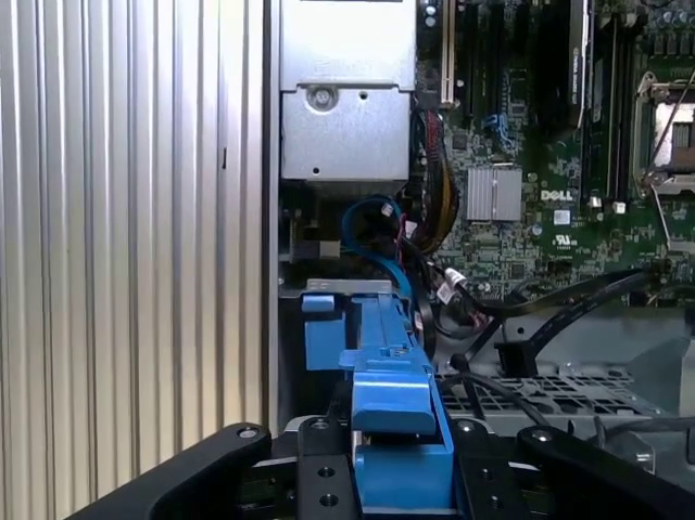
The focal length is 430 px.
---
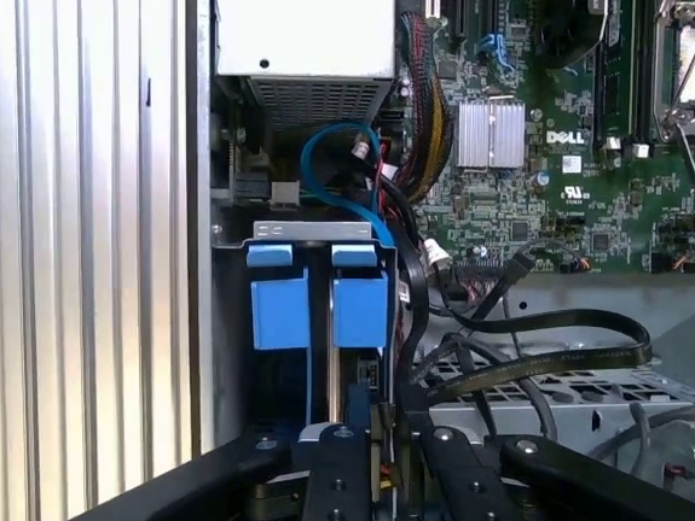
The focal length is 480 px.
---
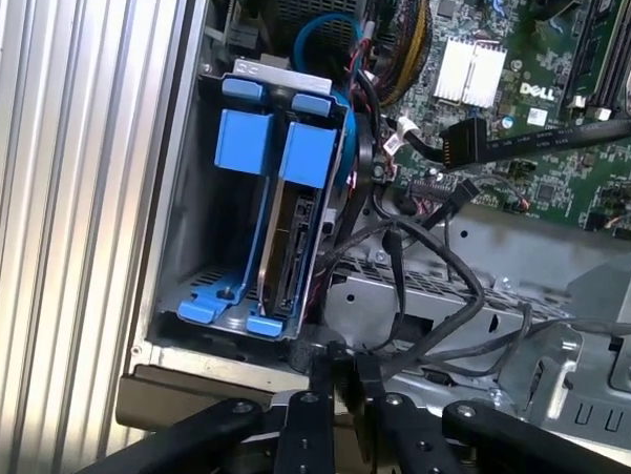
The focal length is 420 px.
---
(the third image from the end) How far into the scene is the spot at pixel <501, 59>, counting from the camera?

about 34.3 centimetres

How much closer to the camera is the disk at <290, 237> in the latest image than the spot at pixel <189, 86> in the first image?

17.5 centimetres

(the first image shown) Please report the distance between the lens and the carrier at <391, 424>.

about 10.2 centimetres

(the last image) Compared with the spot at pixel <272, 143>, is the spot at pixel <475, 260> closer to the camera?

no

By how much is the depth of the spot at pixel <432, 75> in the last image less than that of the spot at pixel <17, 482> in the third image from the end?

8.0 centimetres

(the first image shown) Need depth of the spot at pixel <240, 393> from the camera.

about 38.3 centimetres

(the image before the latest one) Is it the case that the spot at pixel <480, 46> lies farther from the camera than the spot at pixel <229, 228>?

yes

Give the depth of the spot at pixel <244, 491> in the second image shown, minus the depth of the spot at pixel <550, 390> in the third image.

-9.8 centimetres

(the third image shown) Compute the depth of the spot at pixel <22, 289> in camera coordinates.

about 35.1 centimetres

